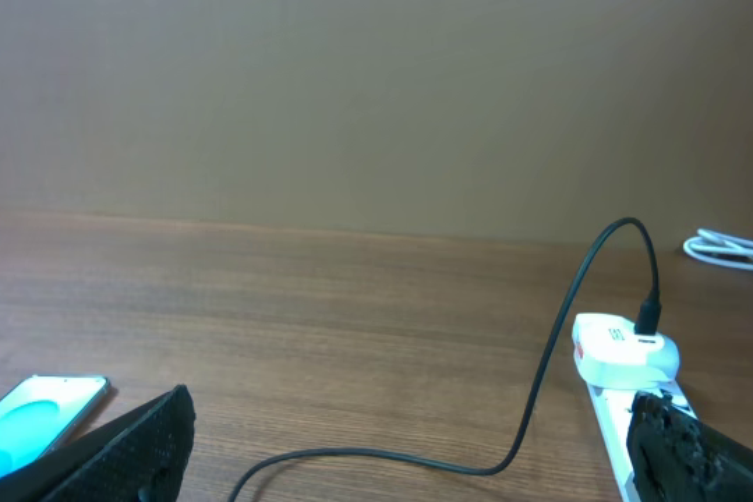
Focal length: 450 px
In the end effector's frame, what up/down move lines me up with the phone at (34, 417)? 6.6 inches down
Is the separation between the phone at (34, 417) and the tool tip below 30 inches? Yes
